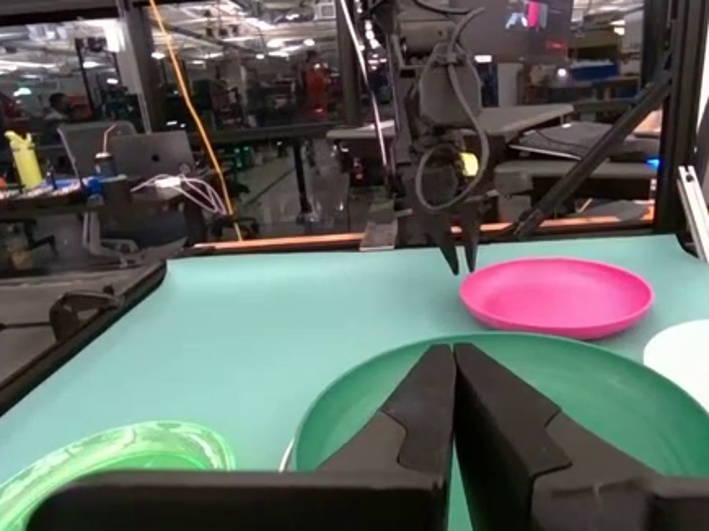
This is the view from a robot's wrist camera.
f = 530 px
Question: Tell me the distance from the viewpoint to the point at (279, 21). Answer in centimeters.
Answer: 359.4 centimeters

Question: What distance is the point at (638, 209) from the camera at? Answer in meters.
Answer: 0.948 meters

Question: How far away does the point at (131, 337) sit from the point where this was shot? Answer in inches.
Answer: 23.7 inches

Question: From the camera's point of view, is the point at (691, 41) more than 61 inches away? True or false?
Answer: false

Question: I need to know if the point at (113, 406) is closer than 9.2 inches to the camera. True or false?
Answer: false

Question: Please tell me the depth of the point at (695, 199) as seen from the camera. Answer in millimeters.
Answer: 656 millimeters

